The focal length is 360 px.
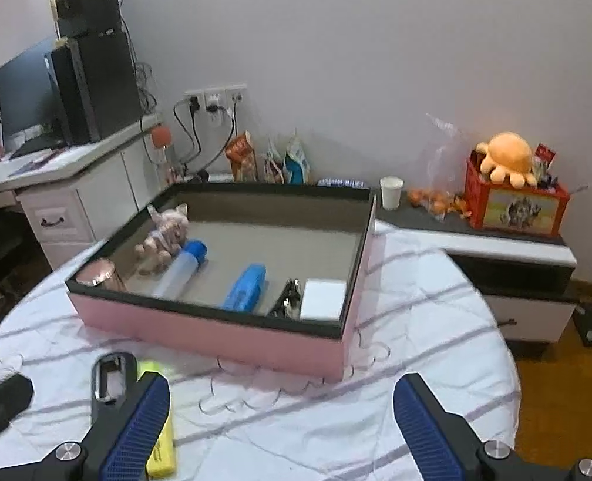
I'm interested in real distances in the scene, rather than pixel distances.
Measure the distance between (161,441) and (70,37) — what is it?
1237 millimetres

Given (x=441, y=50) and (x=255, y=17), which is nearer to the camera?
(x=441, y=50)

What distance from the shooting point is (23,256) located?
129.9cm

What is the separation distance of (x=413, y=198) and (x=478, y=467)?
1158mm

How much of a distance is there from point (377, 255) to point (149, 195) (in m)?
1.088

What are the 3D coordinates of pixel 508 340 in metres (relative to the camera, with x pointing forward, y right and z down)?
(1.054, 0.736, 0.320)

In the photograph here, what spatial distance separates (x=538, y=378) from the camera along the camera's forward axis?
3.170ft

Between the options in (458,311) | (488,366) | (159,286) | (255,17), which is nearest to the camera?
(488,366)

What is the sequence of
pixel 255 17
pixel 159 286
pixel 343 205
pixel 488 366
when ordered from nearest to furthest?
pixel 488 366 < pixel 159 286 < pixel 343 205 < pixel 255 17

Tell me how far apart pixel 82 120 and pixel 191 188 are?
2.680 feet

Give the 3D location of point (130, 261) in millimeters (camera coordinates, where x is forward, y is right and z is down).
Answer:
(408, -201, 22)

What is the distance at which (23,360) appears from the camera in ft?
0.935

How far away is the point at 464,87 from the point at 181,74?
981 mm

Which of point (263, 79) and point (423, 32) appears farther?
point (263, 79)

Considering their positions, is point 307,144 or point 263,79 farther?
point 307,144

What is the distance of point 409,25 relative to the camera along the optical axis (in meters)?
0.955

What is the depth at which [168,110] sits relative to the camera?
1285 mm

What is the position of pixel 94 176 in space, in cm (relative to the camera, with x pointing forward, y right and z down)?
(97.8, -60.8, -21.2)

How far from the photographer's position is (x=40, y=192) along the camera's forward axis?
0.916 m

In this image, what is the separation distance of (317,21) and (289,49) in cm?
13.6

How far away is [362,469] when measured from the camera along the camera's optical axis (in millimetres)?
197

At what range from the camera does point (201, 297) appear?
35.7 cm

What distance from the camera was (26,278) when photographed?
4.864 ft
